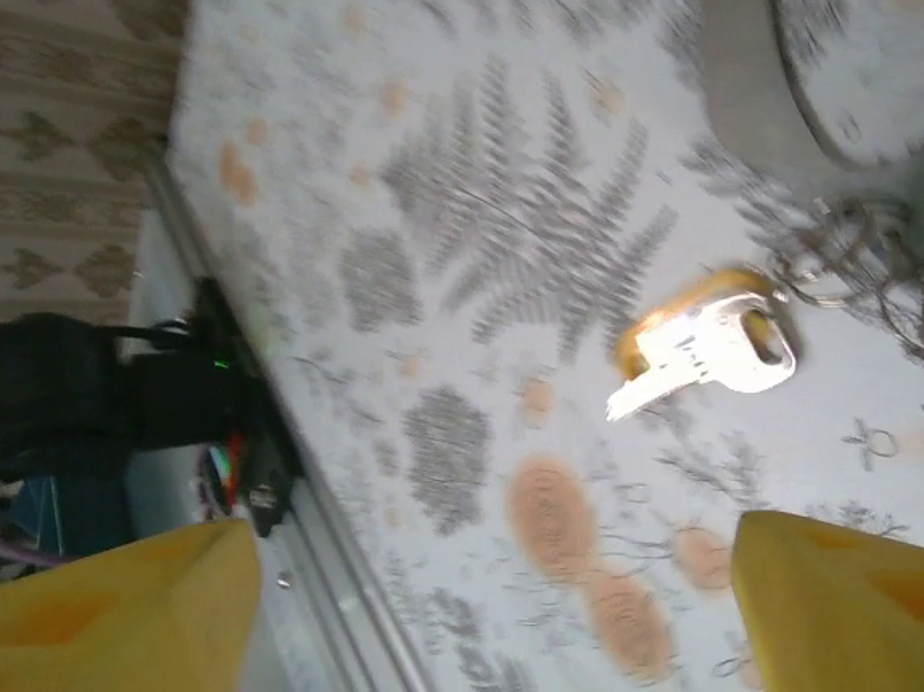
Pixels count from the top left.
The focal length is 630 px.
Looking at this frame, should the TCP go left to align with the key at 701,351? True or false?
false
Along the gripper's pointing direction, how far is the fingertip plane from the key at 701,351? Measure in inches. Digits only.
3.0
